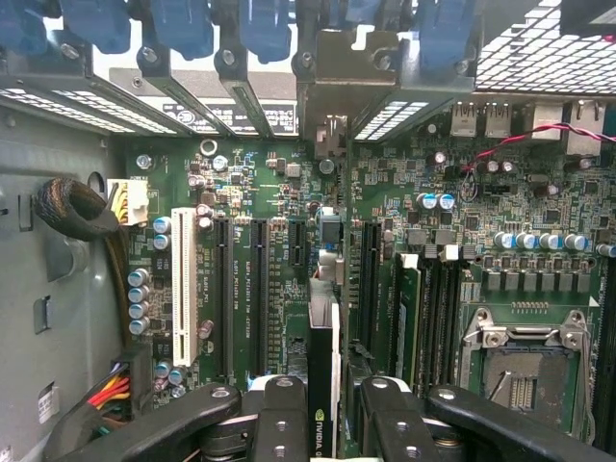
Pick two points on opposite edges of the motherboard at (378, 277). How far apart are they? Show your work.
Physical span: about 27.3 cm
Edge pixels: (129, 280), (606, 276)
Apparent span = sqrt((606 - 129)^2 + (280 - 276)^2) = 477 px
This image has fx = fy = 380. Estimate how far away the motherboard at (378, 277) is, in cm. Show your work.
Distance from the camera = focal length * physical span / apparent span = 380 * 27.3 / 477 = 21.7 cm
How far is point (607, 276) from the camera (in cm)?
21.8
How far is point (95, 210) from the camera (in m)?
0.17
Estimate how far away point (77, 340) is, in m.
0.18
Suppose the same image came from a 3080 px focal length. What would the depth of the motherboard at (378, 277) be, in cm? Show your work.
Distance from the camera = focal length * physical span / apparent span = 3080 * 27.3 / 477 = 176.3 cm
